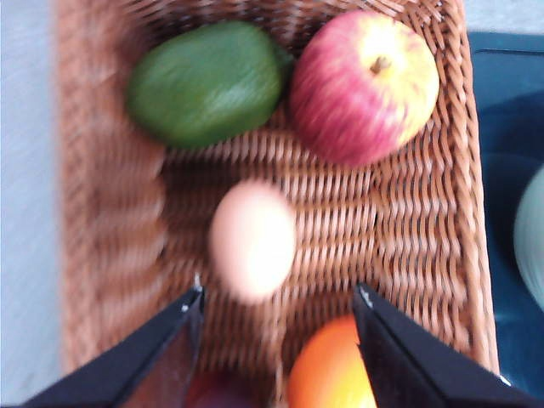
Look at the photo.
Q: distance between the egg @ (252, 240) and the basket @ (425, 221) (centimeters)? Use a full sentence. Measured point to point, the egg @ (252, 240) and the basket @ (425, 221) are 10.0 centimeters apart.
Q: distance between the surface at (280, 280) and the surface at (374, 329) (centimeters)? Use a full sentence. Measured point to point, the surface at (280, 280) and the surface at (374, 329) are 9.7 centimeters apart.
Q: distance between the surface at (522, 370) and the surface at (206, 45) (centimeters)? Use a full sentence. Measured point to point, the surface at (522, 370) and the surface at (206, 45) are 28.9 centimeters apart.
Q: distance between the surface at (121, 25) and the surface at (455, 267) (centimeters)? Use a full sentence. Measured point to point, the surface at (121, 25) and the surface at (455, 267) are 20.9 centimeters apart.
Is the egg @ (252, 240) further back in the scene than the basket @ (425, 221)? No
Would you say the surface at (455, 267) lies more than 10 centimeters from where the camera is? Yes
